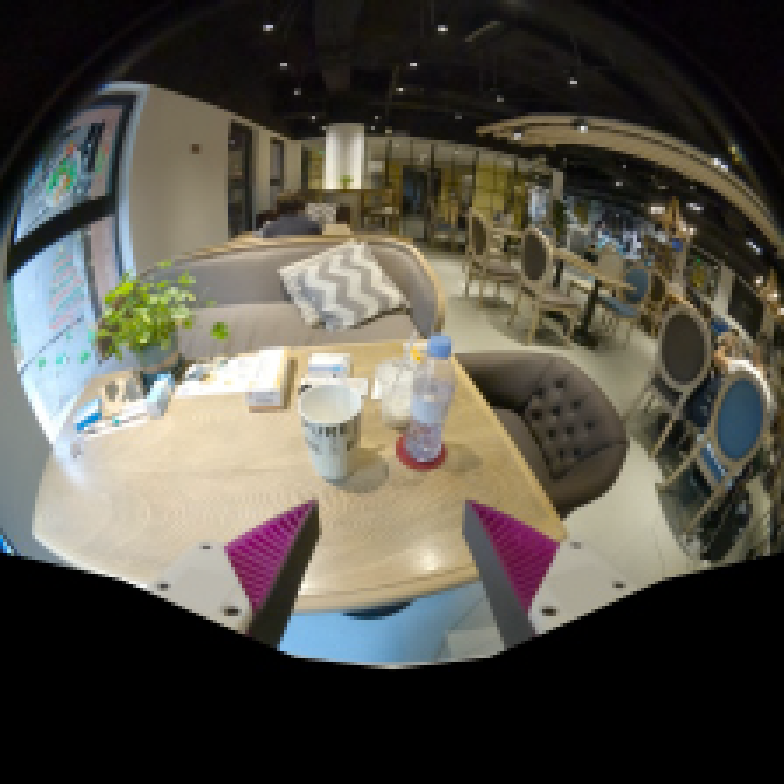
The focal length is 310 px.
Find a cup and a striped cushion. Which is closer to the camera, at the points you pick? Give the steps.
Cup: at (337, 435), depth ≈ 40.2 cm
Striped cushion: at (348, 288), depth ≈ 133.0 cm
Depths: 40.2 < 133.0
Closer: cup
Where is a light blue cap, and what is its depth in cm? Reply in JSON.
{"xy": [439, 348], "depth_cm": 39.3}
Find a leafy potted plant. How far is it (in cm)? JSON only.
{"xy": [141, 313], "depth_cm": 49.0}
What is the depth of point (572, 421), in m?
0.816
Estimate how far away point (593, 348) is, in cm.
258.5
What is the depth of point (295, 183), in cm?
480.4
